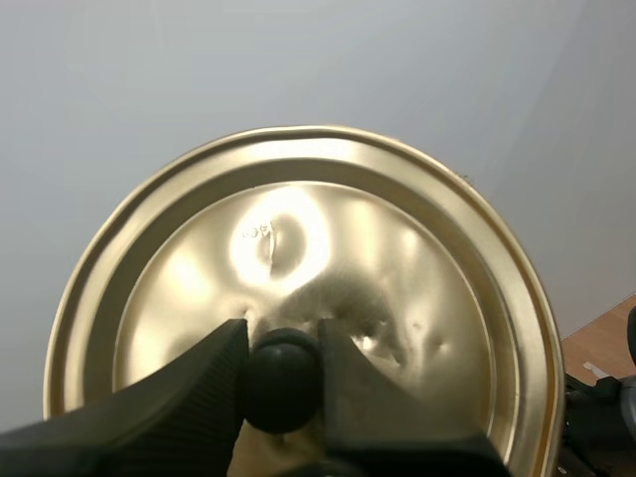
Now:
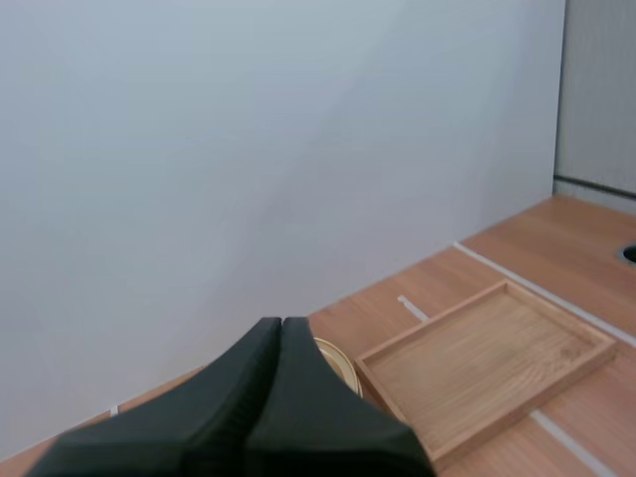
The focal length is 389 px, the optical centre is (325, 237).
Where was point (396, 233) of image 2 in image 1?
[566, 291]
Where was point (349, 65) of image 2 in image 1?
[496, 156]
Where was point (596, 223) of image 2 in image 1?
out of view
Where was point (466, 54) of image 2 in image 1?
[620, 102]
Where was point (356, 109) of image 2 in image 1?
[509, 192]
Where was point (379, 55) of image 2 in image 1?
[524, 137]
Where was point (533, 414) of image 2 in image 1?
out of view
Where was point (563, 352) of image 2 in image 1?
out of view
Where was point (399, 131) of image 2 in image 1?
[556, 198]
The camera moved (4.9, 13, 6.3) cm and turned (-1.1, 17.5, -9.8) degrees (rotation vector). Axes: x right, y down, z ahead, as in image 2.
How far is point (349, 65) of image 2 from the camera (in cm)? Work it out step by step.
Same point in image 1: (496, 156)
Lens distortion: small
With the camera's turn undone = (496, 156) rotated by (1.1, -17.5, 9.8) degrees = (379, 174)
Disparity in y = 174 - 65 = 109 px
Pixels from centre = 174 - 237 = -63 px
Depth = (focal length * move down - pixels from centre * move ahead) / disparity = (389 * 13 - (-63) * 6.3) / 109 = (5057 - (-396.9)) / 109 = 5453.9 / 109 = 50.0 cm
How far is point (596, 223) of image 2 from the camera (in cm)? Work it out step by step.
Same point in image 1: out of view, so can't triangulate
Estimated depth ≈ 67.2 cm
